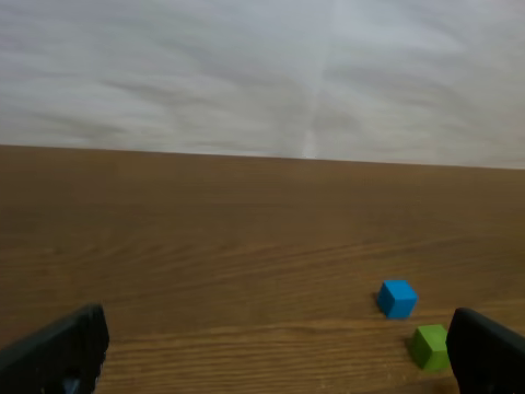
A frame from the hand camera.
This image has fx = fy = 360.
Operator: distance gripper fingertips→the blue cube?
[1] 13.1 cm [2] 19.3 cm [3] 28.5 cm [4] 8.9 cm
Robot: 3
